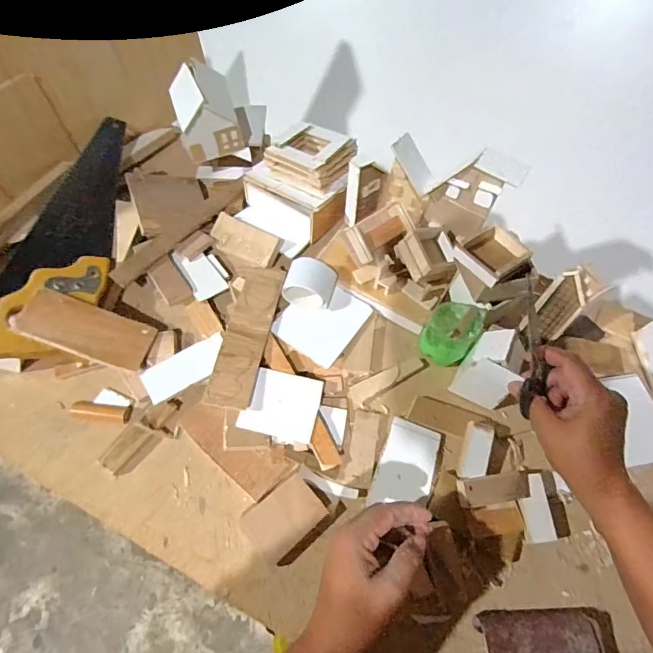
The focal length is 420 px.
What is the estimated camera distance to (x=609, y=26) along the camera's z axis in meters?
0.767

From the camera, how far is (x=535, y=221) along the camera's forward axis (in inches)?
35.27

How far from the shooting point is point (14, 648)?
982 millimetres

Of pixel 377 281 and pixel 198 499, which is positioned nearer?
pixel 198 499

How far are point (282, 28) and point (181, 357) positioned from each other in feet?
2.785

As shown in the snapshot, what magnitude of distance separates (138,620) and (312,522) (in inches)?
36.66

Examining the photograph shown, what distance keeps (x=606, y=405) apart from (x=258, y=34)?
1.029 m

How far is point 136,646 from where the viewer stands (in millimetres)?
1003

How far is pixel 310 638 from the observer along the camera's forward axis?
1.016 feet

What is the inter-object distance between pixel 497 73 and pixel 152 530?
1.021 m

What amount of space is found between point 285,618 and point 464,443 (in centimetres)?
24.9

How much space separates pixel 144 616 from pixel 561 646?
1.030 m

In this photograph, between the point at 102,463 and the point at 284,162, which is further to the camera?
the point at 284,162

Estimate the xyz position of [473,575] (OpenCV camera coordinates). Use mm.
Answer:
(142, 241, 403)

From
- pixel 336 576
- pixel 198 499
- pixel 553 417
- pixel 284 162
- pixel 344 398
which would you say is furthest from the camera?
pixel 284 162

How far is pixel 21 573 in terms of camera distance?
104.2 cm

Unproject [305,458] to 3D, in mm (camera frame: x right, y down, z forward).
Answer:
(-22, 141, 444)

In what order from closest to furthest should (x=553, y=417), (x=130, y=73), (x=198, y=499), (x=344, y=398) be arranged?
(x=553, y=417) → (x=198, y=499) → (x=344, y=398) → (x=130, y=73)

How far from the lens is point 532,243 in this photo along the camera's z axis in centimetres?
90.9

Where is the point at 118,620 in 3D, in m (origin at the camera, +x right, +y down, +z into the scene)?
(-0.510, 0.721, 1.021)

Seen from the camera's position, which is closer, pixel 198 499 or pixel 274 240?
pixel 198 499

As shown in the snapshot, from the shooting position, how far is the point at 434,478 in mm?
444

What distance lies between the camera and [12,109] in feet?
1.741
